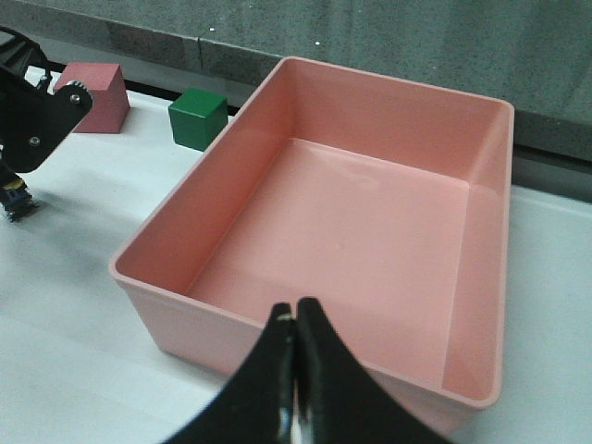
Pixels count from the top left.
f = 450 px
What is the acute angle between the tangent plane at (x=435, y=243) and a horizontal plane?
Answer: 1°.
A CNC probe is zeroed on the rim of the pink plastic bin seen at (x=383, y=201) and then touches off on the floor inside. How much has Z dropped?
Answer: 9.8 centimetres.
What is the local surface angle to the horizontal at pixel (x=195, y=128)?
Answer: 90°.
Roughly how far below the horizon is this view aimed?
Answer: 47°.
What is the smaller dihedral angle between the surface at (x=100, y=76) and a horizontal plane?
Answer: 1°.
